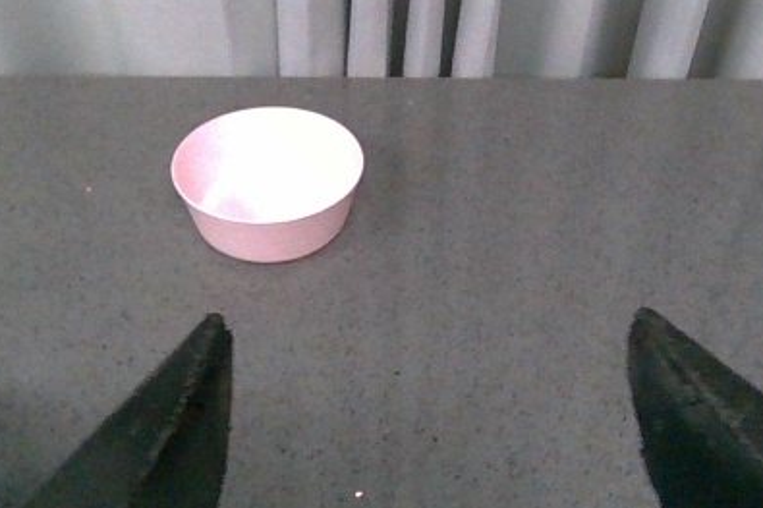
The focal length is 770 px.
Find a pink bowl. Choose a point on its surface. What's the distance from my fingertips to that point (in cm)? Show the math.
Where the fingertips would meet: at (420, 332), depth ≈ 10.0 cm
Pink bowl: at (267, 178), depth ≈ 53.8 cm
Forward = object depth - fingertip depth = 53.8 - 10.0 = 43.8 cm
Right of the fingertips ≈ -7.2 cm
Down from the fingertips ≈ -0.9 cm
Distance = √(forward² + right² + down²) = √(43.8² + (-7.2)² + (-0.9)²) = 44.4 cm
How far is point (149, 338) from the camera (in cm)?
42.4
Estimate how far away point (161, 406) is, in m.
0.08
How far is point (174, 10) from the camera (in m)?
0.63
